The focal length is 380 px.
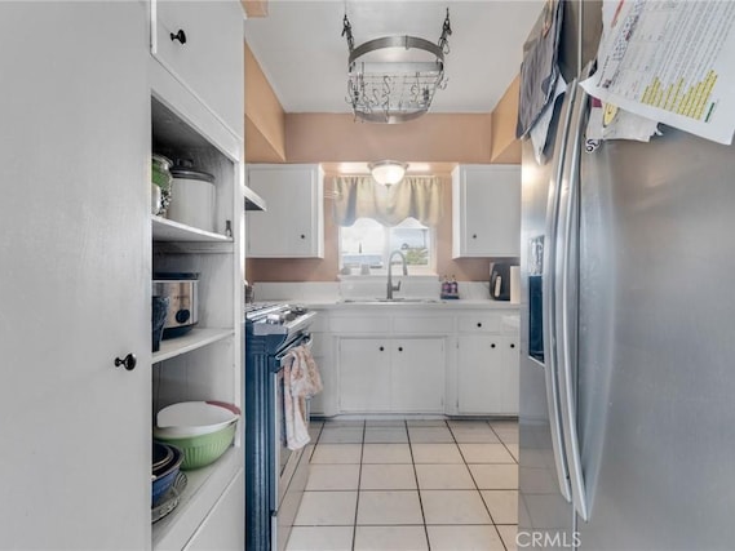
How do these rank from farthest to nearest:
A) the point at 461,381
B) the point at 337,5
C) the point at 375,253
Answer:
1. the point at 375,253
2. the point at 461,381
3. the point at 337,5

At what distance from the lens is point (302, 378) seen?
1633mm

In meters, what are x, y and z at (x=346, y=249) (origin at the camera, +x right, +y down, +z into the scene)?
(-0.19, -0.25, 3.70)

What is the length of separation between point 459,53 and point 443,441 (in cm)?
252

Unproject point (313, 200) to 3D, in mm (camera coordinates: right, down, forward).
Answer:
(-443, -621, 3183)

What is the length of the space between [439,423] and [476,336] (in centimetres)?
73

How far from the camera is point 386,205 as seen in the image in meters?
3.53

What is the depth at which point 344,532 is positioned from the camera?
170 centimetres

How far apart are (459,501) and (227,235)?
1.69 meters

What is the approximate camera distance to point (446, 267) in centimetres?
357

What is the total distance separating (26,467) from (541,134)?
1.29 m

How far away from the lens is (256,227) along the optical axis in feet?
10.6

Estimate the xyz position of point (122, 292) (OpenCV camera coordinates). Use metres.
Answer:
(-0.46, 0.03, 0.74)

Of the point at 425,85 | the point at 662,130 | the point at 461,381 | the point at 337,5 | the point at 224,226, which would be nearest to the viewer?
the point at 662,130

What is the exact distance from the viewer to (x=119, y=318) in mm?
730

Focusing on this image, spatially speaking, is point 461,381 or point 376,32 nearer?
point 376,32

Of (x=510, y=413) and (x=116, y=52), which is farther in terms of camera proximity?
(x=510, y=413)

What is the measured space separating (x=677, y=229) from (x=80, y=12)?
3.33 ft

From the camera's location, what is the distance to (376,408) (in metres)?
2.96

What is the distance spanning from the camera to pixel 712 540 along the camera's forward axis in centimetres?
52

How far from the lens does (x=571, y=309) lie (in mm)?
841

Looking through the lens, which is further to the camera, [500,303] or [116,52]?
[500,303]

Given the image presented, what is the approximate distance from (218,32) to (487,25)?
1.50m
